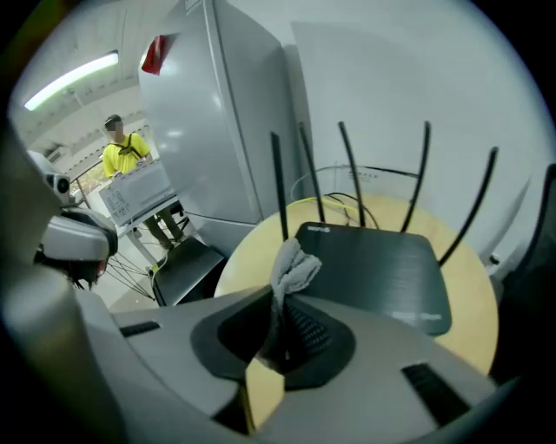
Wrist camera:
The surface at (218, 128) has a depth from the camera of 27.1 centimetres.
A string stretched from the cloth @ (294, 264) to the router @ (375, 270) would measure 12.9 centimetres.
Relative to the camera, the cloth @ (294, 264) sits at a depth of 11.2 centimetres.
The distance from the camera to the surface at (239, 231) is 48.6 centimetres.
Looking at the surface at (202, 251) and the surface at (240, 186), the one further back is the surface at (202, 251).
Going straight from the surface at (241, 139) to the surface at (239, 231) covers 31.6 centimetres.
